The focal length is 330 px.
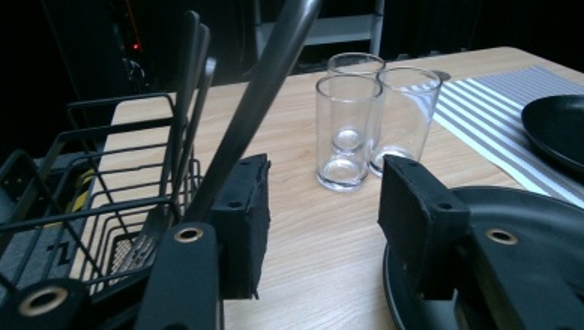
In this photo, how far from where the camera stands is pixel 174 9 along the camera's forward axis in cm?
166.7

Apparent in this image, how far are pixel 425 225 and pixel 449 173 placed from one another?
0.333m

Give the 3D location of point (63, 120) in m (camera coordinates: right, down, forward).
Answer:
(-0.851, -0.165, 1.214)

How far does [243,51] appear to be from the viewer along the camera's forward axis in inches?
79.59

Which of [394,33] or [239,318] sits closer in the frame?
[239,318]

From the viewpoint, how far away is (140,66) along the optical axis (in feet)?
5.677

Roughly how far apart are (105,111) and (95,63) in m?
0.211

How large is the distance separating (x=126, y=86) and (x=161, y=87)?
54.9 centimetres

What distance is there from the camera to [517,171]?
36.8 centimetres

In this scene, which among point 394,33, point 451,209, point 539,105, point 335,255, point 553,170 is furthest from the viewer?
point 394,33

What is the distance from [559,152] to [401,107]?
0.228 m

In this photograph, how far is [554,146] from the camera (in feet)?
1.287

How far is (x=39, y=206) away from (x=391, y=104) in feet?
4.384

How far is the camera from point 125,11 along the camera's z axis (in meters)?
1.689

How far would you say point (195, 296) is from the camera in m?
0.053

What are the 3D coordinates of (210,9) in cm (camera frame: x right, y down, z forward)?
(-39.4, -75.4, 157.5)

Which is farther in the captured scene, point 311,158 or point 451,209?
point 311,158

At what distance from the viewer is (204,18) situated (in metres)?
1.619

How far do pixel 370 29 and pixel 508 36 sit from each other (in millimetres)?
813

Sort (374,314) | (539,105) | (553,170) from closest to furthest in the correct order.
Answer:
(374,314) < (553,170) < (539,105)

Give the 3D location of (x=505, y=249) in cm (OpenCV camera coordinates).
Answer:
(4.1, 1.6, 6.2)

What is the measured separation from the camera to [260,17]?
1.777 meters

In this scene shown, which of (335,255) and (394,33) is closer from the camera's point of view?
(335,255)
